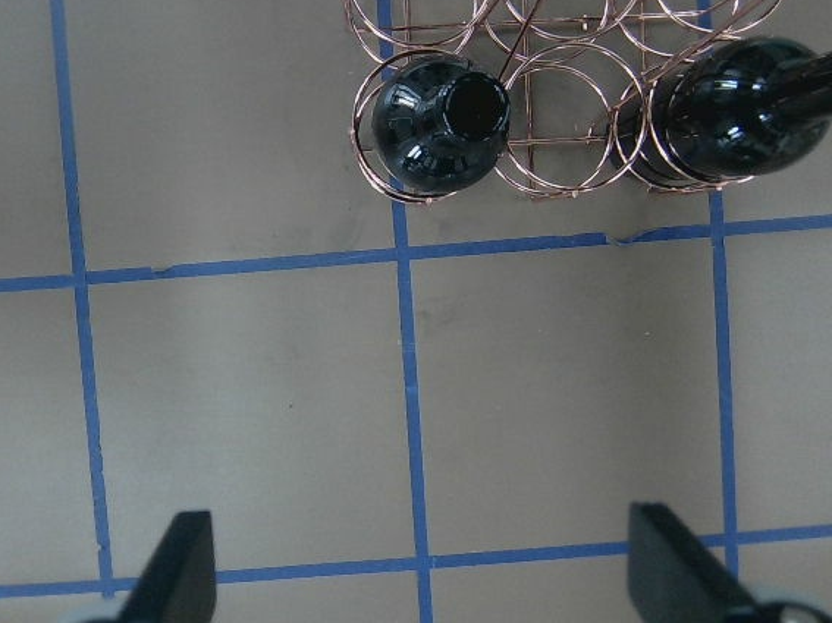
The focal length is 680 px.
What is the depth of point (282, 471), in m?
0.525
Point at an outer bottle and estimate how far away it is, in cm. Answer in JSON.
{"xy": [737, 116], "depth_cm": 34.3}
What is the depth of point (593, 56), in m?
0.509
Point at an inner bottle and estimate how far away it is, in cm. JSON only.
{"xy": [438, 116], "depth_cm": 26.7}
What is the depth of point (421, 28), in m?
0.507
